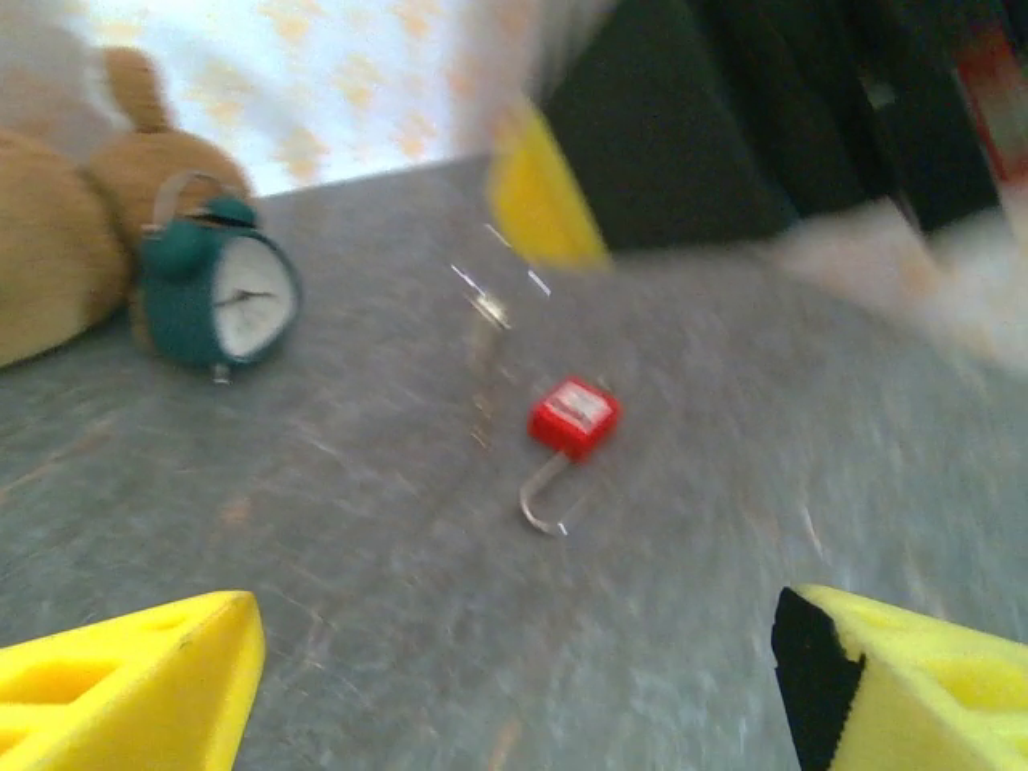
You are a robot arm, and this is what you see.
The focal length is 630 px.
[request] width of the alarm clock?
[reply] 8.4 centimeters
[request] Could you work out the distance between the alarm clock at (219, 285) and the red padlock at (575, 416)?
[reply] 22.0 centimeters
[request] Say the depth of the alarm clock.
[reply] 36.0 centimeters
